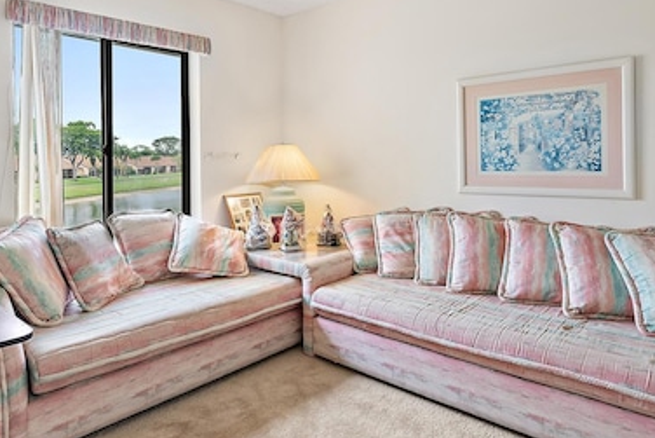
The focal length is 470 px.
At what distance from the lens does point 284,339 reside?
2957mm

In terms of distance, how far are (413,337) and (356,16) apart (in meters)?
2.38

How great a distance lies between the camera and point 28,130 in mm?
2528

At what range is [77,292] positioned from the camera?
2362 mm

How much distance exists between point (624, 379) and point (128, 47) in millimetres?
3265

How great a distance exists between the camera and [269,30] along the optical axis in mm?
3895

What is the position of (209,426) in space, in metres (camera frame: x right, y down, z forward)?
(-0.54, 0.92, 2.23)

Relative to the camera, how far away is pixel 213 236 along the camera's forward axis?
301 centimetres

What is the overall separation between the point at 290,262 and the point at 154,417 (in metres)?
1.14

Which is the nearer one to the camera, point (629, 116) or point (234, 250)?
point (629, 116)

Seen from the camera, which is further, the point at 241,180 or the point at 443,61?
the point at 241,180

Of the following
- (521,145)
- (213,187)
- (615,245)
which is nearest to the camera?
(615,245)

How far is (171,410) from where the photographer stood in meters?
2.35

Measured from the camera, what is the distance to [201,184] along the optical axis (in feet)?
11.6

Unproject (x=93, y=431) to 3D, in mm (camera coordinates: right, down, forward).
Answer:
(-1031, 912, 2125)

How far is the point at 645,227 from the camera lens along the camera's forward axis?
256 cm

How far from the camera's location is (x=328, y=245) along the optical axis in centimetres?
344

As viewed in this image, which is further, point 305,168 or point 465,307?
point 305,168

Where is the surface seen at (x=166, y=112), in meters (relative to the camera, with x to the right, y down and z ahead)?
(-1.21, -0.80, 3.38)

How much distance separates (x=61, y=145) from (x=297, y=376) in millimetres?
1925

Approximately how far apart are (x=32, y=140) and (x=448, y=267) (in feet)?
8.22

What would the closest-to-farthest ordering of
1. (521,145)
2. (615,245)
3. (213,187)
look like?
1. (615,245)
2. (521,145)
3. (213,187)

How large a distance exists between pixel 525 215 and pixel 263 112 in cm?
218
